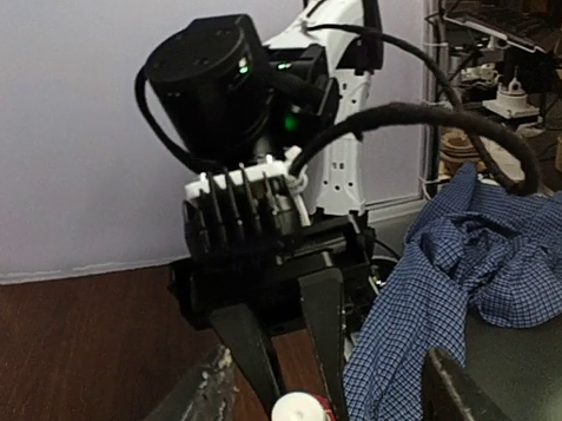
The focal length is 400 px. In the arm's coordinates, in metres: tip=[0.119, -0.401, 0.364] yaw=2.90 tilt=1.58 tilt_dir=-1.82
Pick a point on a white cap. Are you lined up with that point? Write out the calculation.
White cap: at (298, 412)
Spot straight below the gripper: (335, 413)
Error right in the picture ≈ -0.010 m
Error up in the picture ≈ 0.000 m
Picture right, in the arm's axes = (cos(yaw), sin(yaw)) = (cos(2.90), sin(2.90)) = (-0.971, 0.239)
Picture up, in the arm's axes = (-sin(yaw), cos(yaw)) = (-0.239, -0.971)
Move = error right × picture right + error up × picture up = -0.010 × (-0.971, 0.239) + 0.000 × (-0.239, -0.971) = (0.010, -0.002) m
New position = tip + move = (0.119, -0.401) + (0.010, -0.002) = (0.129, -0.403) m
Length of the move = √(0.010² + (-0.002)²) = 0.010 m
Lined up (within 0.02 m)? 0.010 < 0.02, so yes
